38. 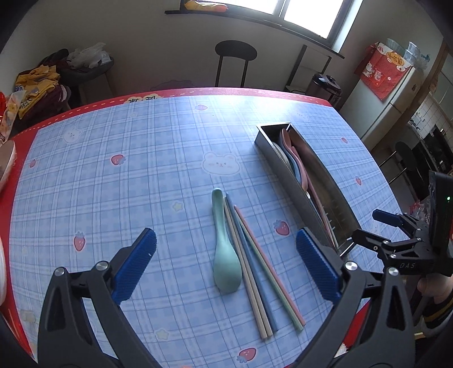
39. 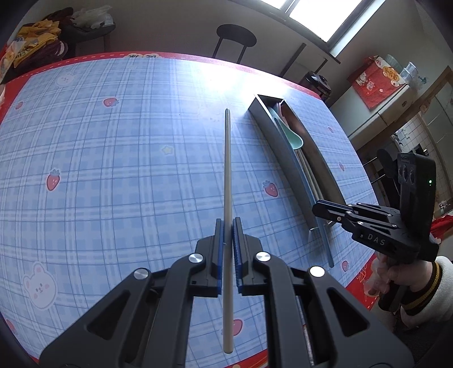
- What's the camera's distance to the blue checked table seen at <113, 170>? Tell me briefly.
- Around 18.8 centimeters.
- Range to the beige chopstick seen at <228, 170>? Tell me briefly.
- The beige chopstick seen at <228, 170> sits about 14.8 centimeters away.
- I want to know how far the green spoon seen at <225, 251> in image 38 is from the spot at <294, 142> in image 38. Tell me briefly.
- Straight line: 27.6 centimeters.
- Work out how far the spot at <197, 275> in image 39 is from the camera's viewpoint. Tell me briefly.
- About 7.0 centimeters from the camera.
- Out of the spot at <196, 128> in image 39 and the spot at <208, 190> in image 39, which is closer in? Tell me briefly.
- The spot at <208, 190> in image 39 is the nearer one.
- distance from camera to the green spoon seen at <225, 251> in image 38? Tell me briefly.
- The depth is 21.7 centimeters.
